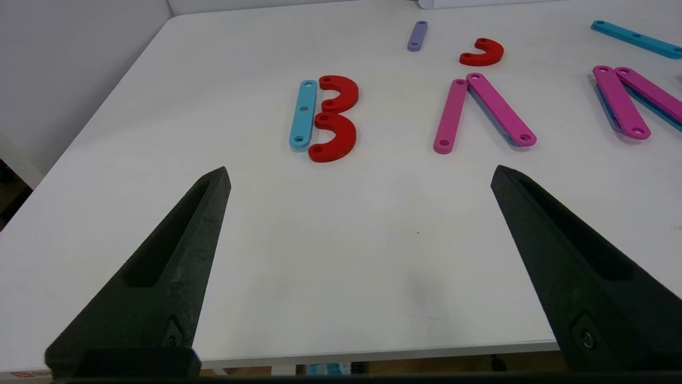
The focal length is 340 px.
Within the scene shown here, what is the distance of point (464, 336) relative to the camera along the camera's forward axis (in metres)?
0.209

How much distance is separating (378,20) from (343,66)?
15.6 cm

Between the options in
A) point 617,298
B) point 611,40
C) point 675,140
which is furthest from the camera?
point 611,40

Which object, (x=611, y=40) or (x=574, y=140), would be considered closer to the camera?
(x=574, y=140)

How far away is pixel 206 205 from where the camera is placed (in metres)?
0.099

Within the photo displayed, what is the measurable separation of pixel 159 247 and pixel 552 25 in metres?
0.595

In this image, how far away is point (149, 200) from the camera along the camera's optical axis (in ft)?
1.006

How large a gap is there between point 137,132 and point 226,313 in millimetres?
257

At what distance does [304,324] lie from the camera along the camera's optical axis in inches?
8.71

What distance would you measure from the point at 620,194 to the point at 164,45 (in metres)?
0.608

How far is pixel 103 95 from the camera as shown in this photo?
0.451 m

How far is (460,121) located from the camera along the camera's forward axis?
1.154 feet

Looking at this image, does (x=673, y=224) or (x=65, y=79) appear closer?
(x=673, y=224)

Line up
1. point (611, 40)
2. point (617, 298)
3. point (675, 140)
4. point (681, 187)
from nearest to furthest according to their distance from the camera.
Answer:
point (617, 298) → point (681, 187) → point (675, 140) → point (611, 40)

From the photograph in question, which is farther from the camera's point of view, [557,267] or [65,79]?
[65,79]

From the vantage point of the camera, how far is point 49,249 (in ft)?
0.909

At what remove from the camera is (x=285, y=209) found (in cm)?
28.7

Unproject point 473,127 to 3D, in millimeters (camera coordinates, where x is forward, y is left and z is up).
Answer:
(343, -136, 62)

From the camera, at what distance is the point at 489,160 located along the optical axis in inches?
12.18

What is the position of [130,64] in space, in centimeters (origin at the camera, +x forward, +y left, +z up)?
(50.8, 30.9, 18.6)

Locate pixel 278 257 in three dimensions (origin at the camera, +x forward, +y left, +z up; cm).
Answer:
(25.6, 4.4, -5.1)

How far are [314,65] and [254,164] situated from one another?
0.194 m

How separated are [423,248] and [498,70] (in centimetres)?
28.1
